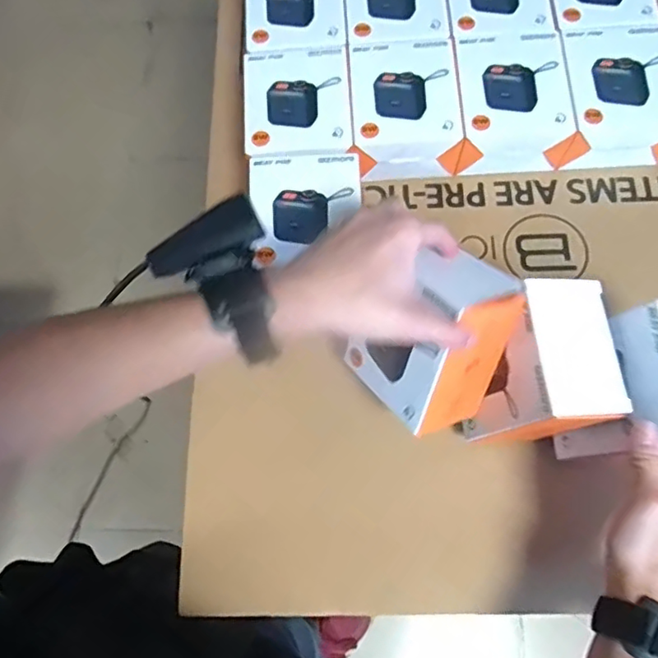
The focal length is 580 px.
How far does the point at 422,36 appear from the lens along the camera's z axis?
0.541 metres

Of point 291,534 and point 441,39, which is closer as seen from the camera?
point 291,534

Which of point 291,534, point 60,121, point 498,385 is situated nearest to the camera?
point 498,385

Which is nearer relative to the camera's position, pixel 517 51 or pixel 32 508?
pixel 517 51

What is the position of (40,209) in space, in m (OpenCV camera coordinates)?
(-0.915, -0.380, 1.834)

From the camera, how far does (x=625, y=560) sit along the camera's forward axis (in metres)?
0.366

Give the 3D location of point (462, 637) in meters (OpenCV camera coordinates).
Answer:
(0.261, 0.601, 1.127)

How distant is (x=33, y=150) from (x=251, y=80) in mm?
1606

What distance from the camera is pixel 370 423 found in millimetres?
484

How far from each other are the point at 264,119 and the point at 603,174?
32.8 cm

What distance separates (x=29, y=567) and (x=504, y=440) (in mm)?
459

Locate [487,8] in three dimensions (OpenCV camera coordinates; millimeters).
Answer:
(151, -305, 549)

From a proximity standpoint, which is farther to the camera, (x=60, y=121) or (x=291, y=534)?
(x=60, y=121)

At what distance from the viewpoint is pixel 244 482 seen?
1.575 feet

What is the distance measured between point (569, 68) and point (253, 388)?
1.319 feet

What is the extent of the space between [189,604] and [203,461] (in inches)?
4.37

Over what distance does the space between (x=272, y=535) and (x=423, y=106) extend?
39.5cm

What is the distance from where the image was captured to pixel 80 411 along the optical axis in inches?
12.10

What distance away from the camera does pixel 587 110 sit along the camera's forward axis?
1.672 ft

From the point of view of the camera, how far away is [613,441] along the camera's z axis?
42.1cm

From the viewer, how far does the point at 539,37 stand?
534 millimetres

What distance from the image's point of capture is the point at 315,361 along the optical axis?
48.9 cm

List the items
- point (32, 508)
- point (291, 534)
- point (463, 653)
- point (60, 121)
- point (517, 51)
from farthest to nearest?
point (60, 121) > point (32, 508) > point (463, 653) > point (517, 51) > point (291, 534)
